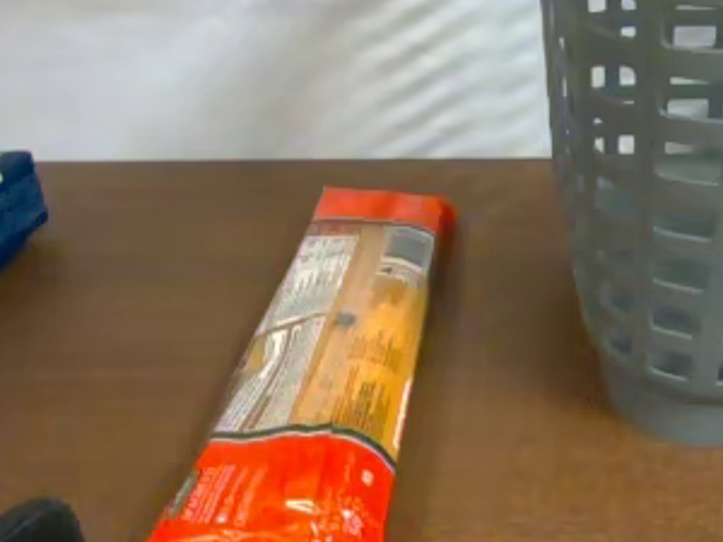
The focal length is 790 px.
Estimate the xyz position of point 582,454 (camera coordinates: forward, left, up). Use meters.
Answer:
(0.332, -0.097, -0.080)

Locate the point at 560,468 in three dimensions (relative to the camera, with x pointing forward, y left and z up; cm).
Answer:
(32.7, -8.5, -8.5)

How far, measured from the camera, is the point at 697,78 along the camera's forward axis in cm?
21.6

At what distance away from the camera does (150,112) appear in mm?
645

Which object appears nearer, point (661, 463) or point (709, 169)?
point (709, 169)

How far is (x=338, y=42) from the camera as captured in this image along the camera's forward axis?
1.937 feet

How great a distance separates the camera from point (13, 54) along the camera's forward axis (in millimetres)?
637

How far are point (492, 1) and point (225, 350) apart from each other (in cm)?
31.5

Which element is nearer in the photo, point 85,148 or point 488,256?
point 488,256

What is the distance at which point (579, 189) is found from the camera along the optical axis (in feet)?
0.967

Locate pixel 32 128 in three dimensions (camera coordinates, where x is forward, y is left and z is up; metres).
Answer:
(0.669, 0.254, 0.113)

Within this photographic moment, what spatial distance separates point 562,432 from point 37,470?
8.97 inches

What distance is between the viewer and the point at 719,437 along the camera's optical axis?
1.050ft

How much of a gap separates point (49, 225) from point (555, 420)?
384 mm

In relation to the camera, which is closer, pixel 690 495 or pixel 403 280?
pixel 690 495

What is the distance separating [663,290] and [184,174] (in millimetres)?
441

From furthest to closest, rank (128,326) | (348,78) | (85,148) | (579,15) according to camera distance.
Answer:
(85,148), (348,78), (128,326), (579,15)

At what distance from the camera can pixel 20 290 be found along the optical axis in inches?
19.73

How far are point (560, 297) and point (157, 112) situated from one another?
0.366 metres

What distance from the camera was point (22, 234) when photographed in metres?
0.538

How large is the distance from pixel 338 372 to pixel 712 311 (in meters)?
0.156

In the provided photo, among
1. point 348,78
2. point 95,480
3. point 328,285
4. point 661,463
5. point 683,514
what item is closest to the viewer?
point 683,514

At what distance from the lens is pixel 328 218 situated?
1.546ft
